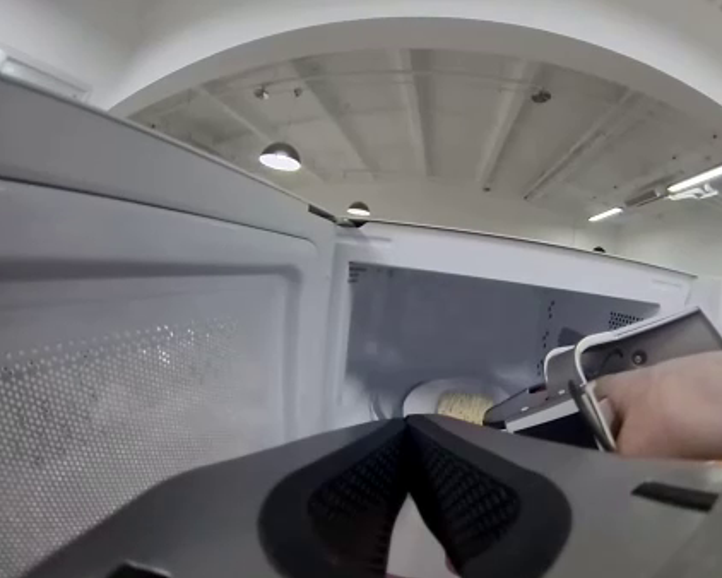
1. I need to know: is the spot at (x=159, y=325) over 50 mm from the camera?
Yes.
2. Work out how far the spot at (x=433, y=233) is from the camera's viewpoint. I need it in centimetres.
18.3
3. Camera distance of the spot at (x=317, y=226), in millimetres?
164
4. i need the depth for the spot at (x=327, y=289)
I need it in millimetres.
192
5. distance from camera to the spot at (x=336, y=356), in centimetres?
21.4
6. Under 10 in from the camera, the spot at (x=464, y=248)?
Yes.
